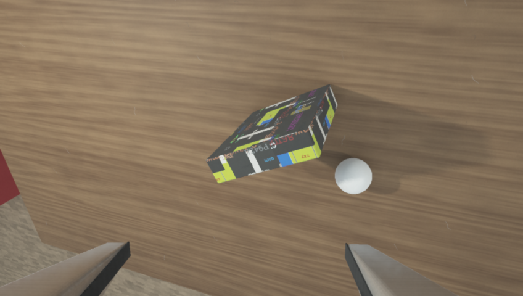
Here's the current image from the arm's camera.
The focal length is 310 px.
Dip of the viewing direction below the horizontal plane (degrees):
57 degrees
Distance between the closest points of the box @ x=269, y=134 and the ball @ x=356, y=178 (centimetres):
5.9 centimetres
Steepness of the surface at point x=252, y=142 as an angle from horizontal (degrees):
90 degrees
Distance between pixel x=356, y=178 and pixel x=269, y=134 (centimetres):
12.5 centimetres
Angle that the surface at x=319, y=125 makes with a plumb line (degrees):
0 degrees
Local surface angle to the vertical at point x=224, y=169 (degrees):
90 degrees
